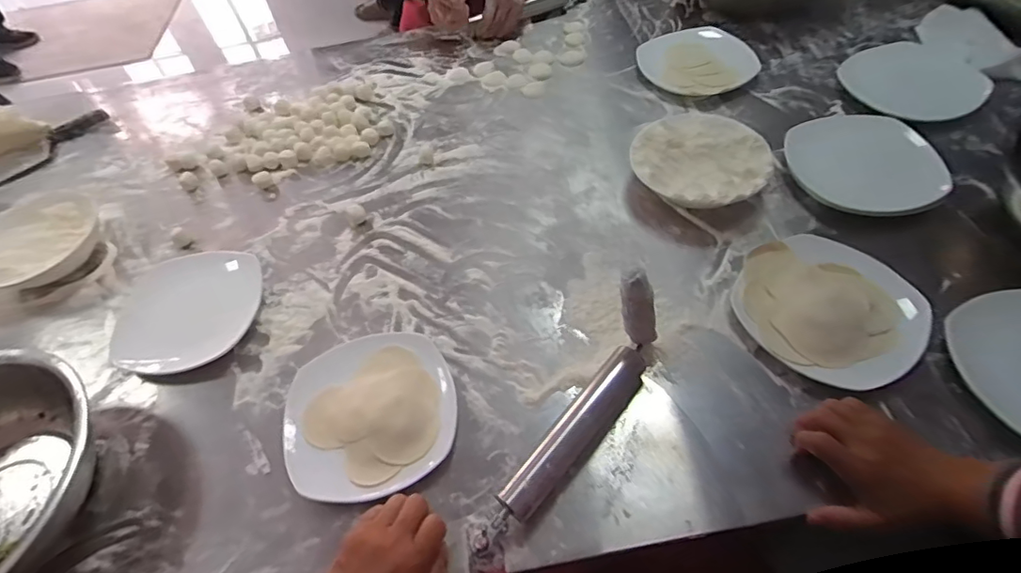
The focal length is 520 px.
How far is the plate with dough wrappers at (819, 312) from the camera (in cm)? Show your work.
Edge pixels: (743, 260), (925, 352)
Physical size ~ 23.0 cm
Size in the image = sqrt((925 - 743)**2 + (352 - 260)**2) = 204 px
Distance from the camera = focal length * physical size / size in the image = 520 * 23.0 / 204 = 58.6 cm
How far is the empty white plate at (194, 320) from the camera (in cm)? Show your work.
Edge pixels: (118, 313), (257, 313)
Physical size ~ 18.0 cm
Size in the image = 257 - 118 = 139 px
Distance from the camera = focal length * physical size / size in the image = 520 * 18.0 / 139 = 67.3 cm
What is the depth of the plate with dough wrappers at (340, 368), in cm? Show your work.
Edge pixels: (282, 417), (457, 417)
Physical size ~ 18.8 cm
Size in the image = 457 - 282 = 175 px
Distance from the camera = focal length * physical size / size in the image = 520 * 18.8 / 175 = 55.9 cm
